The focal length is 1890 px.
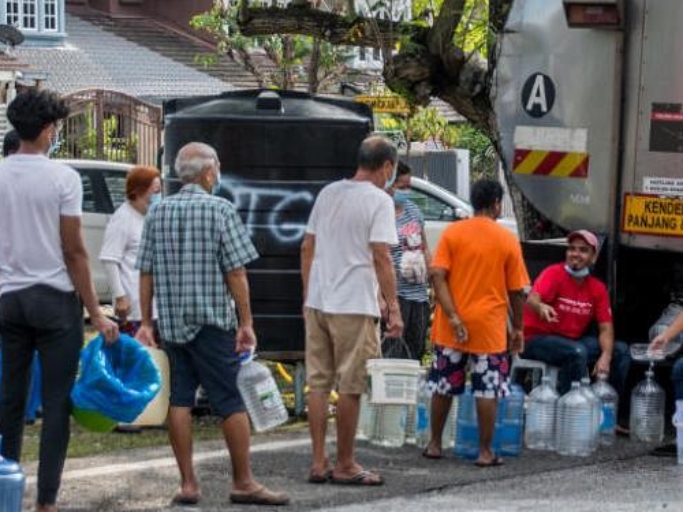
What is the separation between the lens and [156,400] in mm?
10376

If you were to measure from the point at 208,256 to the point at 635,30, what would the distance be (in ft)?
12.0

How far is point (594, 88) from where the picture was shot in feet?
37.6

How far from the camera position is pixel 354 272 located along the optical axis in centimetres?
973

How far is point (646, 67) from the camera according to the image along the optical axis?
11238 millimetres

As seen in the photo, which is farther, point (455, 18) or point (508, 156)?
point (455, 18)

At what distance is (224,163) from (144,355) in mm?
3346

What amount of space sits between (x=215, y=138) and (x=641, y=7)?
8.95ft

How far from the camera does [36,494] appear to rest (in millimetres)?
8917

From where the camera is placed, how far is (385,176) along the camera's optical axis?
985 centimetres

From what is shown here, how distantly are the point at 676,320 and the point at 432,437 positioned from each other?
5.30ft

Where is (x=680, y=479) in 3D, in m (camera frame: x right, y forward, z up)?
(1.77, 9.88, -1.17)

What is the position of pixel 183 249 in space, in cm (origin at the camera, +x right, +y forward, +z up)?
(-74, 882, 3)

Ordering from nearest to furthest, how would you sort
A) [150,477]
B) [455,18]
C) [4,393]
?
1. [4,393]
2. [150,477]
3. [455,18]

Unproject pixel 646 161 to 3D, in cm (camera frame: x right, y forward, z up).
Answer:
(183, 1133, 57)

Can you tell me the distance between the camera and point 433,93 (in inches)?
592

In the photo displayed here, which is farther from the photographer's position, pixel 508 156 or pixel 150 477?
pixel 508 156

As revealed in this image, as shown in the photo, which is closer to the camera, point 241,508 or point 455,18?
point 241,508

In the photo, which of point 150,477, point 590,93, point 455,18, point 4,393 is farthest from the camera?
point 455,18

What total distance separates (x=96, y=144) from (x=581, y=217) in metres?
18.8

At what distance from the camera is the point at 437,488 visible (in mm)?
9636

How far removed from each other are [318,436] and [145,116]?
21.0 m

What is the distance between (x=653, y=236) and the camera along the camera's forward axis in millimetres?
11365
